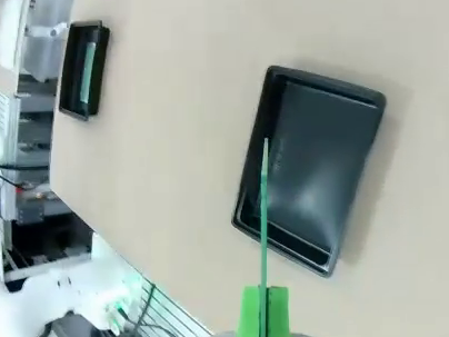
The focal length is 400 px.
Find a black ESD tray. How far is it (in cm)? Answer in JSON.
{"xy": [318, 122], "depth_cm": 41.3}
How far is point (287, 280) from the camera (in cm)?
46.2
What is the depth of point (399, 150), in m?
0.361
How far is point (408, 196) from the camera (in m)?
0.360
